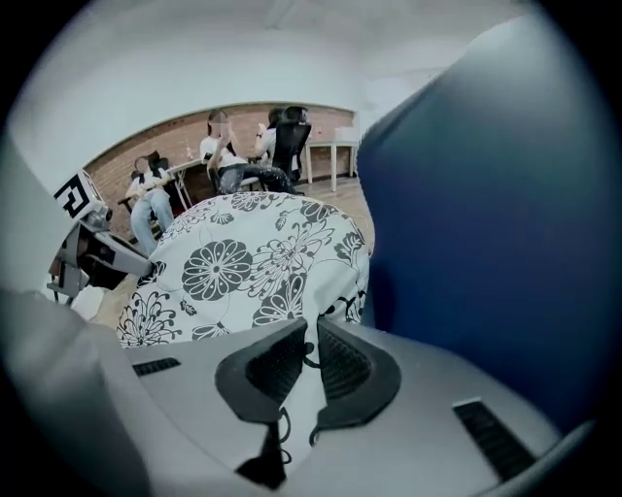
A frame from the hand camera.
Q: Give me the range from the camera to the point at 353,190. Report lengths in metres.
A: The depth is 2.280 m.
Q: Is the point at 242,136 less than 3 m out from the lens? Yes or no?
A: yes
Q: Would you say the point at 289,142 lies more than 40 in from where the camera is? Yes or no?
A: yes
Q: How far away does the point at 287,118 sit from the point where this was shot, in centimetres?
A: It's about 113.3 cm away.
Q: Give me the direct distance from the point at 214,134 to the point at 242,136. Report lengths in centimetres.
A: 87.7 cm or so.
